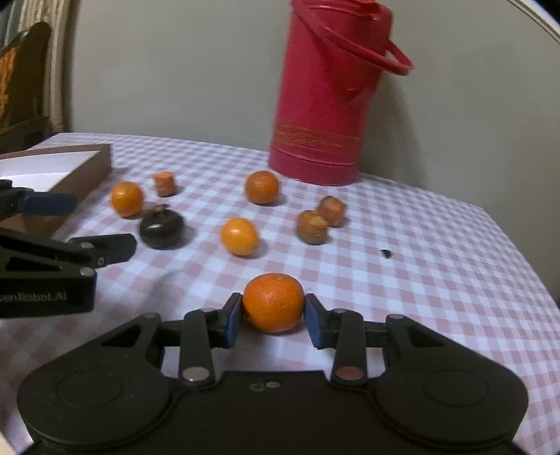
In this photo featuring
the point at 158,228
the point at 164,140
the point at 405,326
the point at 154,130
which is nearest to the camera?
the point at 405,326

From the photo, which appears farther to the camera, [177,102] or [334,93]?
[177,102]

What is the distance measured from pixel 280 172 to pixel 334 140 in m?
0.100

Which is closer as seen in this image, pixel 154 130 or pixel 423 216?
pixel 423 216

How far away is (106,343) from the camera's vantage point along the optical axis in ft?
0.212

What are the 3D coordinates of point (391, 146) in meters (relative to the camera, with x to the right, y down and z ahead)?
(0.239, -0.181, 0.465)

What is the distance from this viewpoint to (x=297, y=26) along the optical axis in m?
0.284

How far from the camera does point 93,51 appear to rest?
463mm

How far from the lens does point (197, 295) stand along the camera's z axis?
0.583ft

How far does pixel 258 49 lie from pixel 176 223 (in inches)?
16.65

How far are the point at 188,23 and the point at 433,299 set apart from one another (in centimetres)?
65.8

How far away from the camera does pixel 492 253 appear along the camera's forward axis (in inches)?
11.35

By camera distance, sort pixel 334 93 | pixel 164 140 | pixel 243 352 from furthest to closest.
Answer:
pixel 164 140 → pixel 334 93 → pixel 243 352

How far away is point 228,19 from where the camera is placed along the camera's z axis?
395 mm

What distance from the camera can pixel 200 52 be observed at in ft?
1.458

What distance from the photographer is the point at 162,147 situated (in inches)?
18.06

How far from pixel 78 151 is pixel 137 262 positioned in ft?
0.901

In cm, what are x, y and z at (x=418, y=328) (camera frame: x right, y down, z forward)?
(5.1, 3.2, 7.7)

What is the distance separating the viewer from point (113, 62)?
1.570 ft

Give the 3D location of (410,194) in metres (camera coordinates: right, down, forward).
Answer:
(0.248, -0.076, 0.421)

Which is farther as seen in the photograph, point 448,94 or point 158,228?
point 448,94

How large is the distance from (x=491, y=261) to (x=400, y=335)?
32.9cm

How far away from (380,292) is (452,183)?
427 mm
